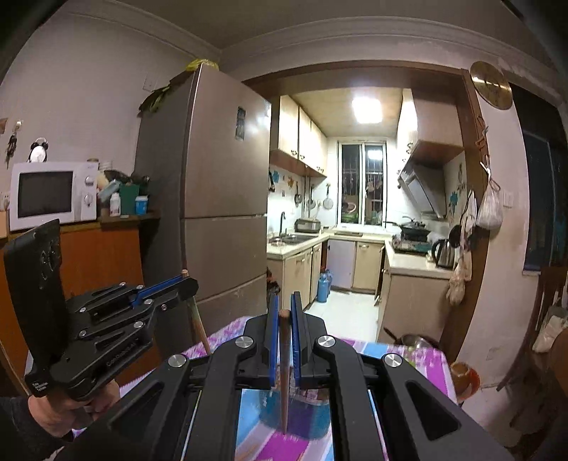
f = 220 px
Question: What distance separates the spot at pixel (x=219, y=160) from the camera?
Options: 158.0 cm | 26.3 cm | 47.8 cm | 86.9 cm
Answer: 86.9 cm

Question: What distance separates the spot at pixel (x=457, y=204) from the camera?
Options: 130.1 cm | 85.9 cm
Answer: 130.1 cm

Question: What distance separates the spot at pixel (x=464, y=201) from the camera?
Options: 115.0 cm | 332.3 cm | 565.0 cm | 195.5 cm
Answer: 115.0 cm

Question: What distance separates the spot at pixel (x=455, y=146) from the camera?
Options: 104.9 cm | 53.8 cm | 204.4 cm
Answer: 104.9 cm

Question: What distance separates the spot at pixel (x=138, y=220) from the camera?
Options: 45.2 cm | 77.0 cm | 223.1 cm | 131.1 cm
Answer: 77.0 cm

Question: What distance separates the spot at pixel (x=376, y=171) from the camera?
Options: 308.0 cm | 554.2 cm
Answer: 308.0 cm

